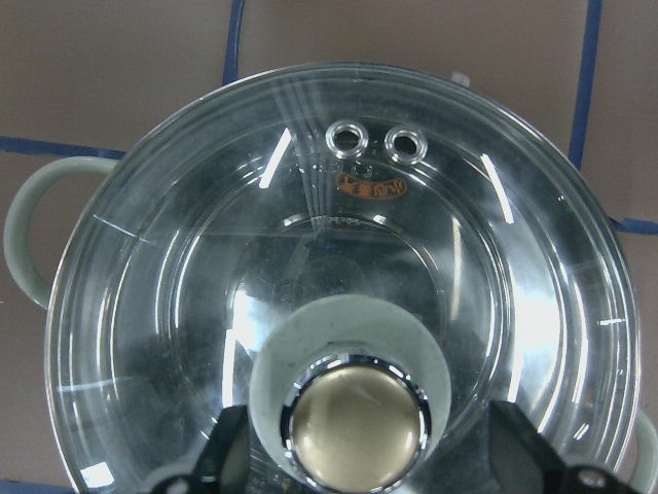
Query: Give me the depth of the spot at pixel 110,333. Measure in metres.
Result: Looks like 0.199 metres.
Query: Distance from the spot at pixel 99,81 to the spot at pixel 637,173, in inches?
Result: roughly 14.7 inches
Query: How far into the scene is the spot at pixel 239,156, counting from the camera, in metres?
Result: I'd estimate 0.202 metres.
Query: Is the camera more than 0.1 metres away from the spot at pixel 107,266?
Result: Yes
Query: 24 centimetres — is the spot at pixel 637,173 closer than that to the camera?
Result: No
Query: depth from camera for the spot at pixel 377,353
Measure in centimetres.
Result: Its depth is about 14.1 centimetres.
